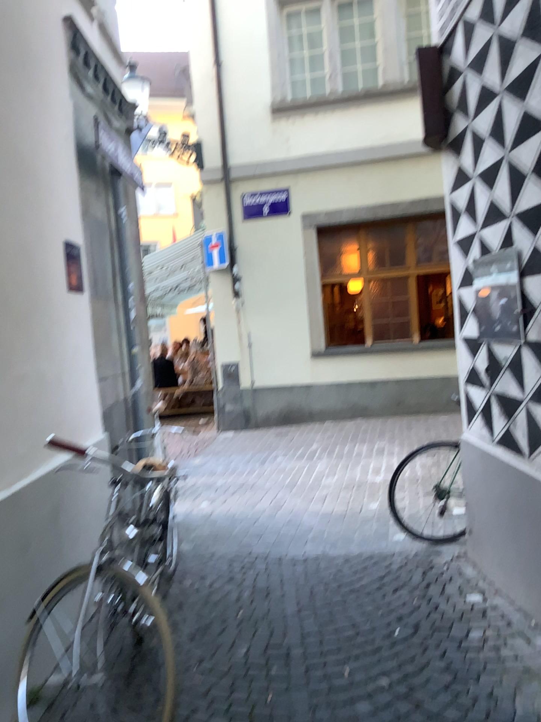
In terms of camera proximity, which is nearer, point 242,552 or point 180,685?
point 180,685

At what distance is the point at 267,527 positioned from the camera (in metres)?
4.48

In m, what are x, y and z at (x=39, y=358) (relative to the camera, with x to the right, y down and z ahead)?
(-1.06, 0.02, 2.77)

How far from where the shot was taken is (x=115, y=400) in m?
4.05

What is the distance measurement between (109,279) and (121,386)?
0.75m

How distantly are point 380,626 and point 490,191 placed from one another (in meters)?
2.06

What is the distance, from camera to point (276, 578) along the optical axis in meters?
3.48

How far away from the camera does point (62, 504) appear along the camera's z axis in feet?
9.20

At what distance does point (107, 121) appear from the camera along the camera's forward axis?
4.25 m

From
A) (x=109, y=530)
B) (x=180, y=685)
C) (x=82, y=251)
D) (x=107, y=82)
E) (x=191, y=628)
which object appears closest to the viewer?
(x=109, y=530)

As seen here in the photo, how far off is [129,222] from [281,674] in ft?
10.9

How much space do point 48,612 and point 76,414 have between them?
109cm

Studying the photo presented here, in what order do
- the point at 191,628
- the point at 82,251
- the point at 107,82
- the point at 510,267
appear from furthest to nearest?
the point at 107,82 → the point at 82,251 → the point at 191,628 → the point at 510,267

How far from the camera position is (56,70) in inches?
129

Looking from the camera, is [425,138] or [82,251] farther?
[82,251]

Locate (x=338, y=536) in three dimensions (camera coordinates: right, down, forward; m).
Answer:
(0.48, 1.27, 4.17)

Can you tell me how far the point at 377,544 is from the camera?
3.93 metres

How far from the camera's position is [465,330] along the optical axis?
3139mm

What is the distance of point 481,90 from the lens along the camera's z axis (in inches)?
107

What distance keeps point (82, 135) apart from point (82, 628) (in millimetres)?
2960

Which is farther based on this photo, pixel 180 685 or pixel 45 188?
pixel 45 188

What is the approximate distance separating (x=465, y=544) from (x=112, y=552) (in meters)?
2.50

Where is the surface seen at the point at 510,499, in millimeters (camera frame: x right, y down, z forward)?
(1116, 677, 2779)
